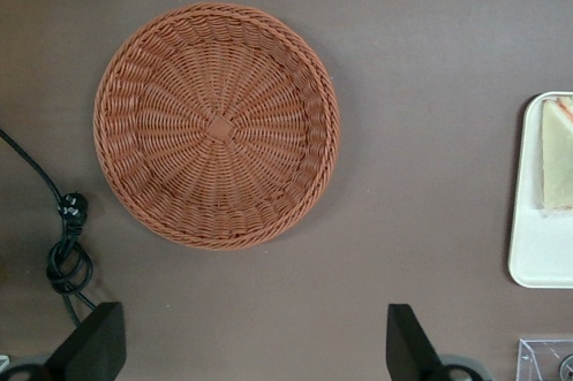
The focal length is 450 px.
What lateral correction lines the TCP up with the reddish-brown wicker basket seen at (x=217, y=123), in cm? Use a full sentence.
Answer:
The left/right displacement of the reddish-brown wicker basket relative to the tool tip is 8.1 cm to the left.
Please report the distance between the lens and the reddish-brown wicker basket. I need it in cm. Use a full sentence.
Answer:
Looking through the camera, the reddish-brown wicker basket is about 56.9 cm away.
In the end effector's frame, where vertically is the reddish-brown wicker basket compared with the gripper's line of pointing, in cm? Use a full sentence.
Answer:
In the wrist camera image, the vertical offset of the reddish-brown wicker basket from the gripper's pointing line is 3.9 cm up.
